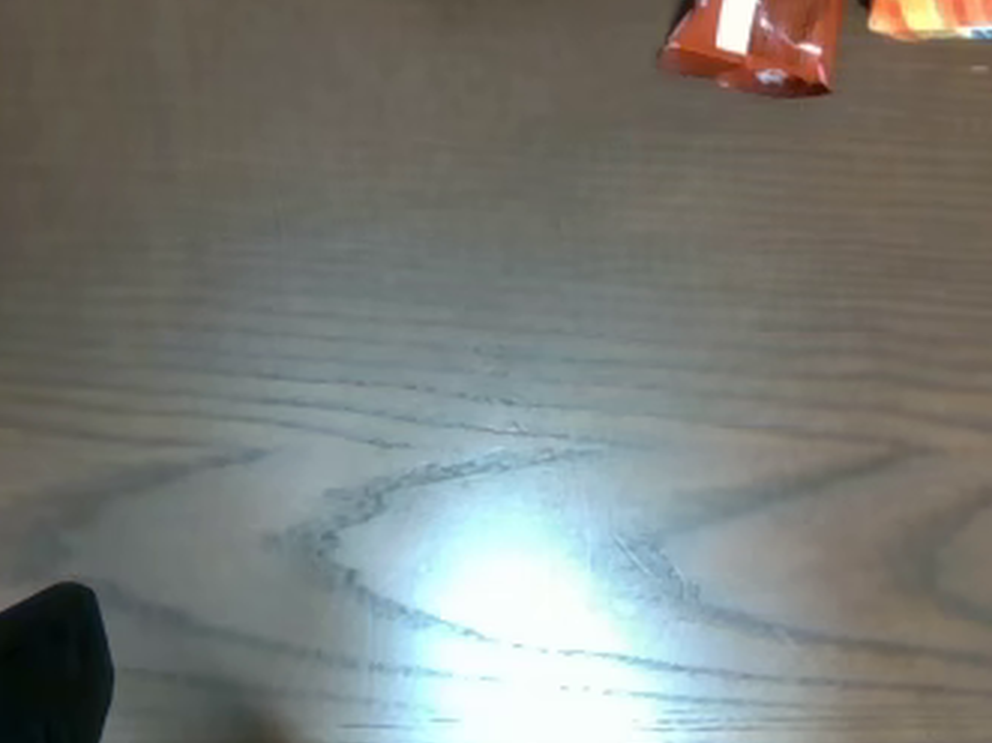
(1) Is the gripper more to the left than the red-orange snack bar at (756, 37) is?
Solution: yes
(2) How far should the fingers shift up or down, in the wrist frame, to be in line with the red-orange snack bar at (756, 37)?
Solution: Approximately 16 mm up.
